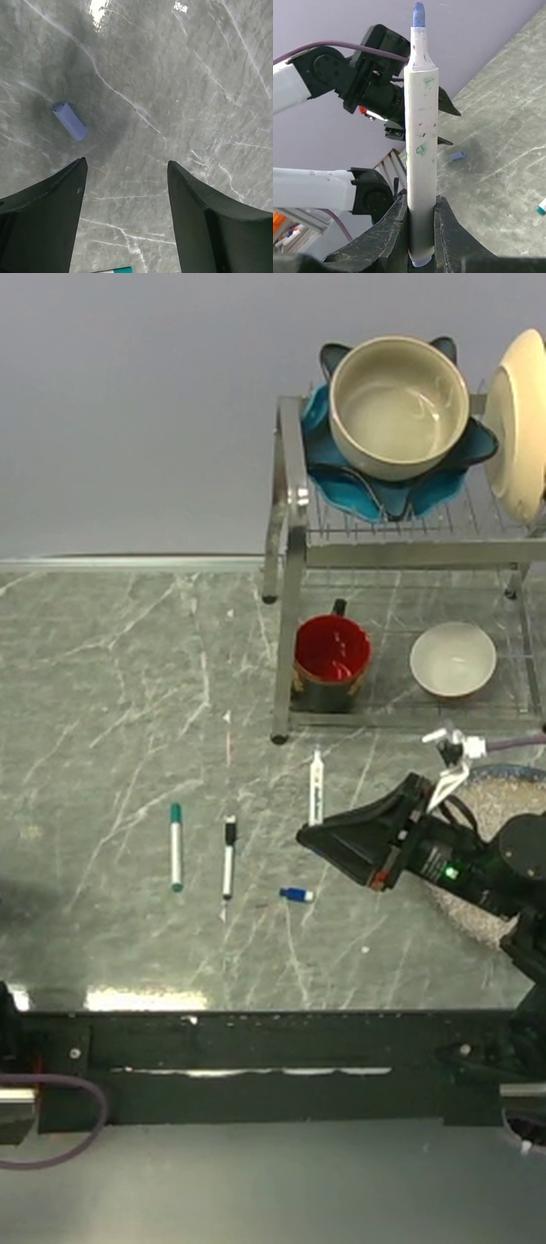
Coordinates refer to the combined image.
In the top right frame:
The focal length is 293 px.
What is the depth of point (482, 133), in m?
0.60
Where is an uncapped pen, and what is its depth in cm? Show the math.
Position in the image: (419, 124)
Endpoints: (405, 134), (437, 134)
Apparent size = 437 − 405 = 32 px
Real size ≈ 1.3 cm
Depth = focal length × real size ÷ apparent size = 293 × 1.3 ÷ 32 = 11.9 cm
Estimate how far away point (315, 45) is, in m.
0.39
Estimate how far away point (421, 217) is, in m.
0.13
